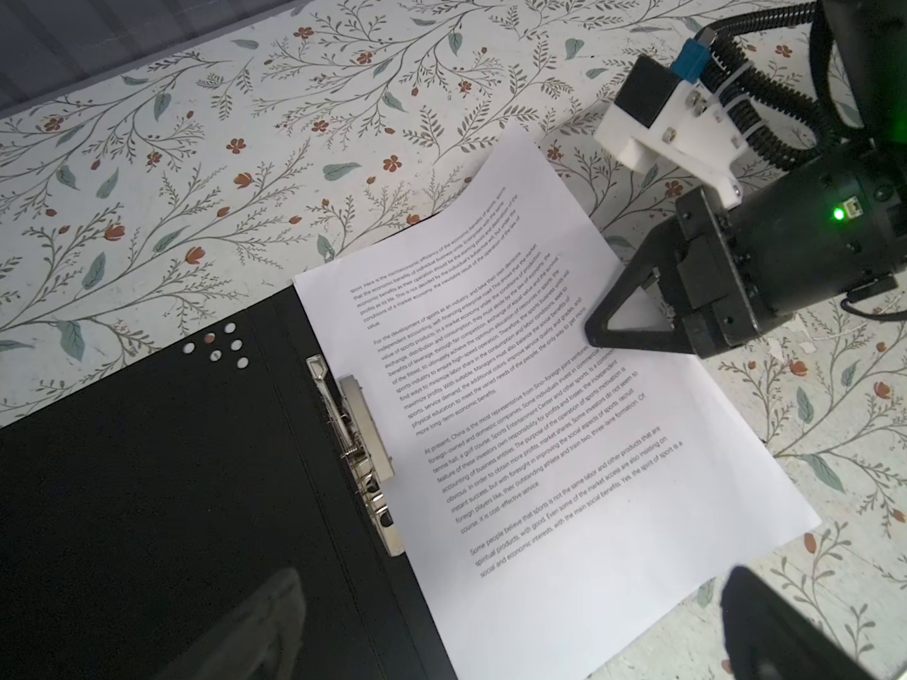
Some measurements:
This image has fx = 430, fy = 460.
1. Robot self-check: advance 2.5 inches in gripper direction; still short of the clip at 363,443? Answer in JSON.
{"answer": true}
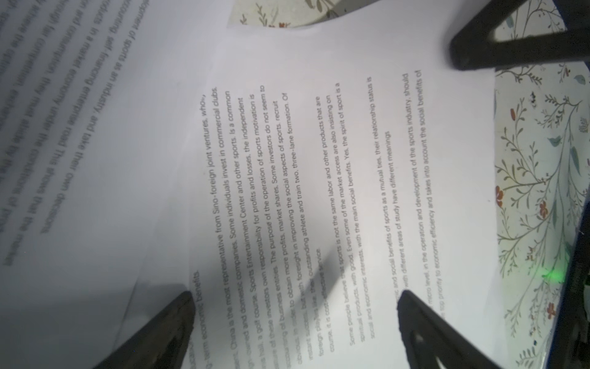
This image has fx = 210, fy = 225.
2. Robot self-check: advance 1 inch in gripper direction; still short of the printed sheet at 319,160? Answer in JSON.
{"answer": true}
